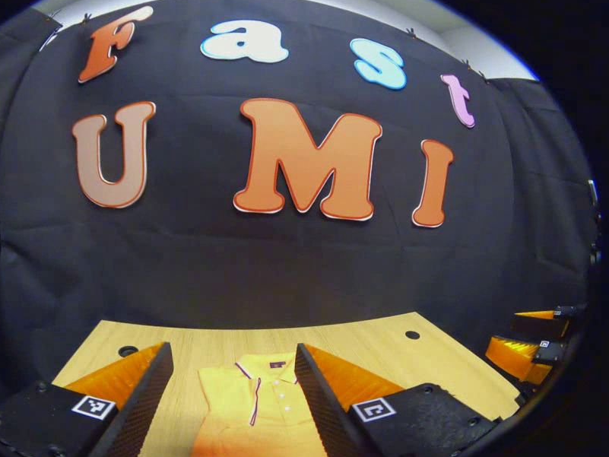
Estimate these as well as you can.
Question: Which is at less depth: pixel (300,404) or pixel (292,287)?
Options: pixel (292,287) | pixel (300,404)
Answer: pixel (300,404)

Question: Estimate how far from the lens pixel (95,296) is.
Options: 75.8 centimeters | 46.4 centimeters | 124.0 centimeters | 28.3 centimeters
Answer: 46.4 centimeters

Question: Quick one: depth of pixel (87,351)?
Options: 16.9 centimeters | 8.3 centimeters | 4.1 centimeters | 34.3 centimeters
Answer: 34.3 centimeters

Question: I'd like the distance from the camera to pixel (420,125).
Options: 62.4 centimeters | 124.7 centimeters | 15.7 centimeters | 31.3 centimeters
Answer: 62.4 centimeters

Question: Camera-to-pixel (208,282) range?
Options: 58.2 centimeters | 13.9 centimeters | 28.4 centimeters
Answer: 58.2 centimeters

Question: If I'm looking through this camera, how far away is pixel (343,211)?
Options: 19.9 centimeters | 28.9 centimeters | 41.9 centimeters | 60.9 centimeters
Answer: 60.9 centimeters

